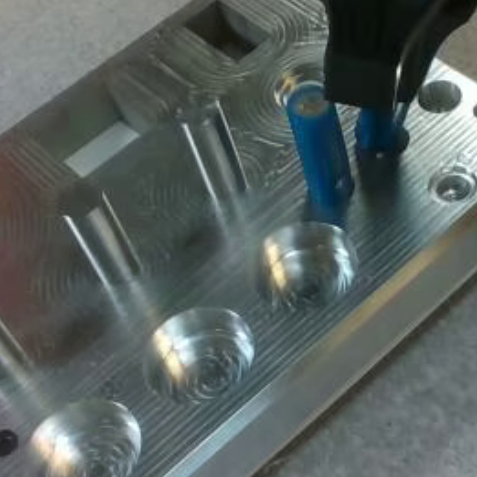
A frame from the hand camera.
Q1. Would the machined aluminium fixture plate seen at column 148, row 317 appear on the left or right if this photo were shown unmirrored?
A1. left

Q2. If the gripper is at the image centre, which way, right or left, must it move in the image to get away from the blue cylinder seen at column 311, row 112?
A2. left

